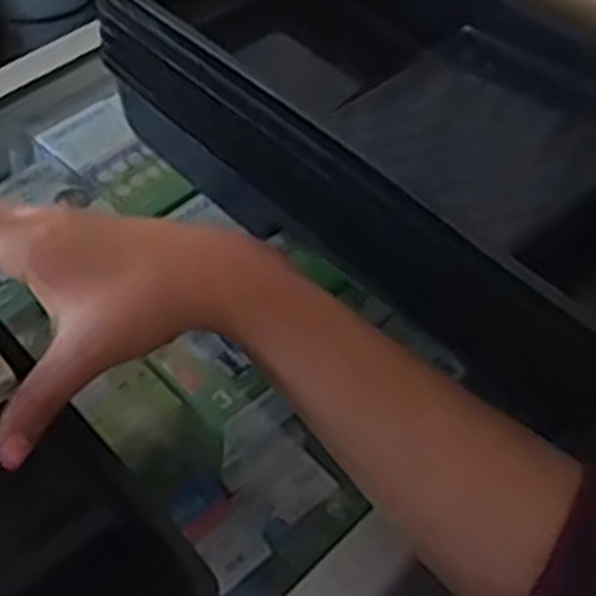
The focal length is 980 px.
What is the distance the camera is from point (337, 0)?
58.5 cm

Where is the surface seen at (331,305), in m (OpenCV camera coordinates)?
(0.012, 0.002, 0.379)

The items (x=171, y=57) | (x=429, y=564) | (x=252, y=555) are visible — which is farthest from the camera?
(x=252, y=555)

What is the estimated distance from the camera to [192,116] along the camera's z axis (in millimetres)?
498

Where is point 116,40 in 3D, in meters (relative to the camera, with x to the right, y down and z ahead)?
(-0.098, -0.138, 0.511)

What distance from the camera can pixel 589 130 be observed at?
0.49 meters

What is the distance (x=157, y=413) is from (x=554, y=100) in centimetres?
27.2

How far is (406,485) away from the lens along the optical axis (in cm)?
37.8

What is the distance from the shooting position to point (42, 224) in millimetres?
369

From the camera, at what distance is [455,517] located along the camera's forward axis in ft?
1.23

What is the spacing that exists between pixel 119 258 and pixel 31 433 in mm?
73

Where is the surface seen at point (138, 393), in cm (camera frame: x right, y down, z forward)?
(-9.0, 5.3, 55.8)

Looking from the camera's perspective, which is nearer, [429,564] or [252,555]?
[429,564]

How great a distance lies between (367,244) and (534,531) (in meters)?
0.14

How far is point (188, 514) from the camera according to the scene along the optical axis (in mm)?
560

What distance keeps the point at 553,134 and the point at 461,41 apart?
6.8 cm

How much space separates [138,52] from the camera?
49.9 centimetres

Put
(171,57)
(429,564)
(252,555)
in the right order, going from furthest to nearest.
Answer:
(252,555) > (171,57) > (429,564)

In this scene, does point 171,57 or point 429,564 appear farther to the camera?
point 171,57

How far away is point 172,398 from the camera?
0.56 meters

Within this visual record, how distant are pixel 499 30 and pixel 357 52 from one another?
11.3 cm

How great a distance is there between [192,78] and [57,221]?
0.14 meters
